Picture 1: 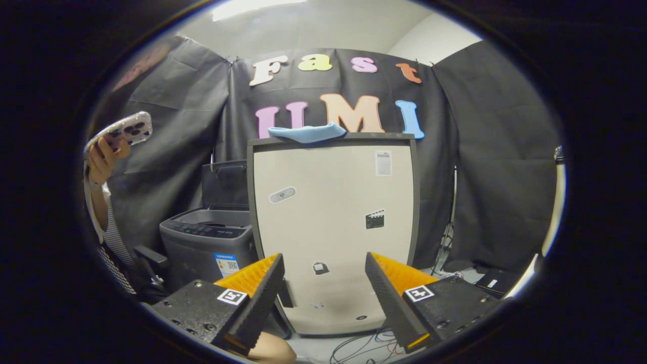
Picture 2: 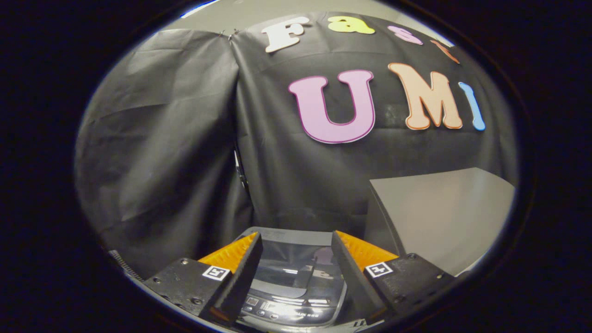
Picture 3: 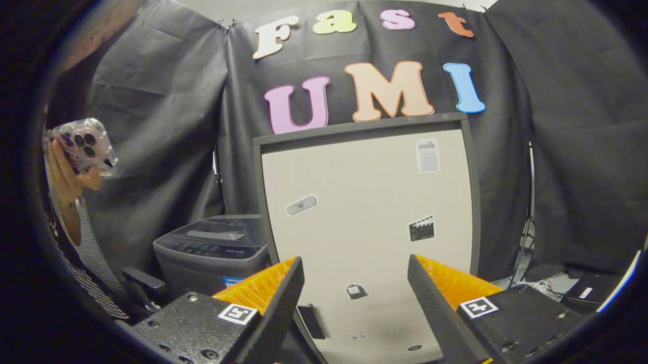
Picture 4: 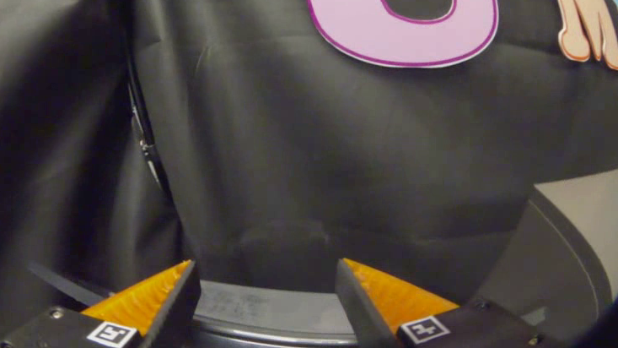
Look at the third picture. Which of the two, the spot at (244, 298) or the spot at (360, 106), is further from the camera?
It would be the spot at (360, 106).
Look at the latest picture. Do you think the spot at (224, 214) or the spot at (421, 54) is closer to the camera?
The spot at (421, 54), by the look of it.
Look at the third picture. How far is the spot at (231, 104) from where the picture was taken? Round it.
Looks like 83cm.
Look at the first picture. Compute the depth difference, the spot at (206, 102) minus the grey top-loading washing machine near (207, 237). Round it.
The spot at (206, 102) sits 37cm further back.
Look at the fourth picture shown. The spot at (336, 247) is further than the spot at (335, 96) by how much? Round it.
Depth difference is 9cm.
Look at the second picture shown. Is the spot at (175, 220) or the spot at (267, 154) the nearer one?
The spot at (175, 220).
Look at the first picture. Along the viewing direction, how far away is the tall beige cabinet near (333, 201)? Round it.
About 29cm from the camera.
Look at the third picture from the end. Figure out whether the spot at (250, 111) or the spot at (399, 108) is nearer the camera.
The spot at (399, 108) is in front.
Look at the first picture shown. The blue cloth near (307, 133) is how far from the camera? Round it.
Its depth is about 26cm.
